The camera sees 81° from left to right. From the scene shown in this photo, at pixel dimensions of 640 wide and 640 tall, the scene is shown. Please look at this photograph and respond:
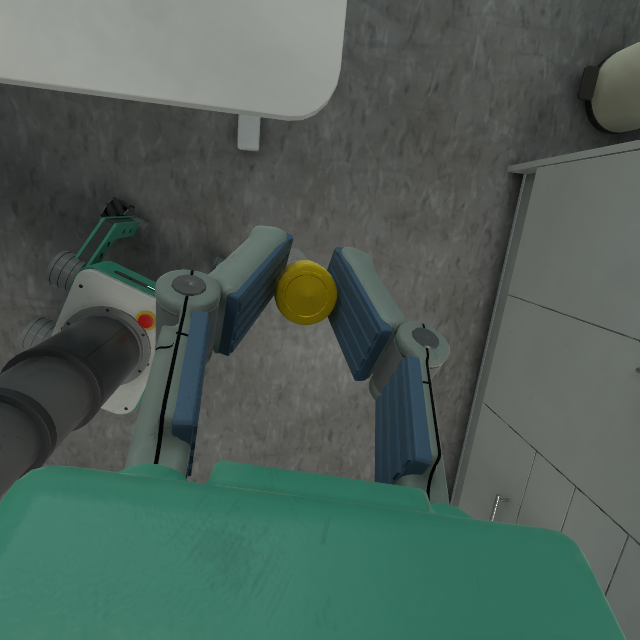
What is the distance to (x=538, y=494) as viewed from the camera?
1.035 meters

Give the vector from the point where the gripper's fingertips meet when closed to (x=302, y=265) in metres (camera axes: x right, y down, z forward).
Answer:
(-0.001, -0.003, -0.012)

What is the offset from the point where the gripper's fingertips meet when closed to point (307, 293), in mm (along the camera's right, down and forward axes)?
(1, 5, -10)

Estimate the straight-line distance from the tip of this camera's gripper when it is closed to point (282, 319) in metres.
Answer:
1.191

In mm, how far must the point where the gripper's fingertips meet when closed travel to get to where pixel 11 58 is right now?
525

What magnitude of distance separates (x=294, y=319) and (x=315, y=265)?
1.8 cm

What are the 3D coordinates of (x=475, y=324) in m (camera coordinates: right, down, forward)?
(0.588, 0.017, 1.405)

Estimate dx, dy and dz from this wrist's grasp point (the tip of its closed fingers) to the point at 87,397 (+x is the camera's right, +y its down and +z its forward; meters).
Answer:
(-0.393, 0.146, 0.509)

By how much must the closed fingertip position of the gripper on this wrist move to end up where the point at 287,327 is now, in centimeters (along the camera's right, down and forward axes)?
(-11.1, 4.0, 119.4)

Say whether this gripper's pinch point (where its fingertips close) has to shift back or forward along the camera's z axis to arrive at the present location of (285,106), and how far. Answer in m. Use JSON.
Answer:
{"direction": "forward", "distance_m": 0.333}

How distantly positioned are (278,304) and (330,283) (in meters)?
0.018

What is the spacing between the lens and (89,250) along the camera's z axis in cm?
90.0

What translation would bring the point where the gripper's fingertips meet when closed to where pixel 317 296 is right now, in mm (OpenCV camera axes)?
(4, 6, -9)

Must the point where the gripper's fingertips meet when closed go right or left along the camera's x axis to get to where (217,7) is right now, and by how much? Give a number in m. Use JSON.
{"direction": "left", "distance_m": 0.112}

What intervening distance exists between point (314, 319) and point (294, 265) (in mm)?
18

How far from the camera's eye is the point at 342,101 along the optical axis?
114.2 centimetres

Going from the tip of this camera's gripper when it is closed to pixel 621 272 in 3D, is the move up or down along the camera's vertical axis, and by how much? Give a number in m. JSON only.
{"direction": "up", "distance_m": 0.093}

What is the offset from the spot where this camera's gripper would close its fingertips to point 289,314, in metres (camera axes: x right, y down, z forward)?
(-0.005, 0.012, -0.008)

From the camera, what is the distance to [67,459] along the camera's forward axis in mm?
1361

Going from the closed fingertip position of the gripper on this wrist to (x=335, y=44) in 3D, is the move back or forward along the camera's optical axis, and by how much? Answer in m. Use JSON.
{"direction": "forward", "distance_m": 0.321}
